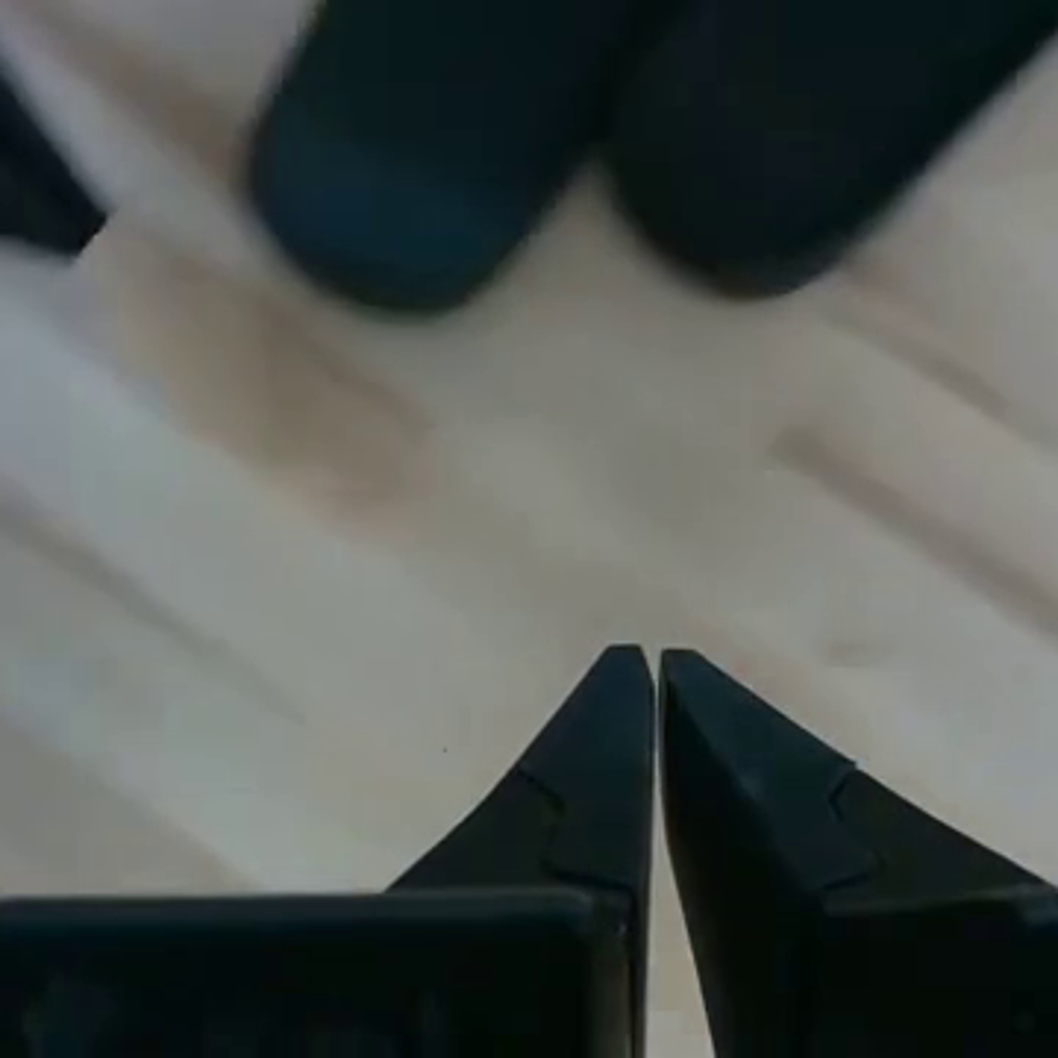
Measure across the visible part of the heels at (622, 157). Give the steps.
Real size ≈ 19.2 cm
Endpoints: (251, 157), (936, 157)
Size in the image = 936 - 251 = 685 px
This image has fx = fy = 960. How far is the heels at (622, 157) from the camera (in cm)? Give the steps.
Distance = focal length · real size / size in the image = 960 · 19.2 / 685 = 26.9 cm
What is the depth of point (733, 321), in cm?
27.0
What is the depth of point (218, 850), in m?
0.264
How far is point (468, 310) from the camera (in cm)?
27.5
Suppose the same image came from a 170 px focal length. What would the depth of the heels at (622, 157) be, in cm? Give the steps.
Distance = focal length · real size / size in the image = 170 · 19.2 / 685 = 4.8 cm
